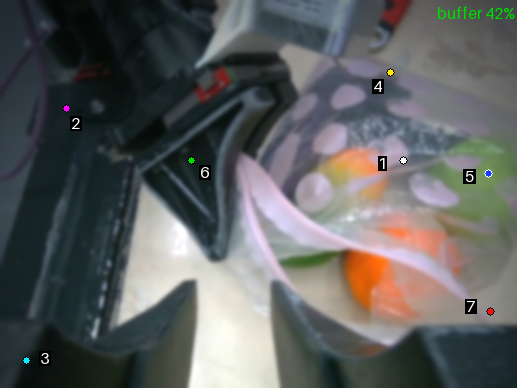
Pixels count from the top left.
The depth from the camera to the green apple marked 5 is 20.4 centimetres.
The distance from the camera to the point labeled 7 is 28.5 centimetres.
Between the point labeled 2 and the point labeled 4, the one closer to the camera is the point labeled 4.
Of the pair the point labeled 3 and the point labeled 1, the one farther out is the point labeled 1.
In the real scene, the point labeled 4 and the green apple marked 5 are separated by 10.8 centimetres, point to point.
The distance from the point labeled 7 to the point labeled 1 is 16.2 centimetres.
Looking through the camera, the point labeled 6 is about 20.5 centimetres away.
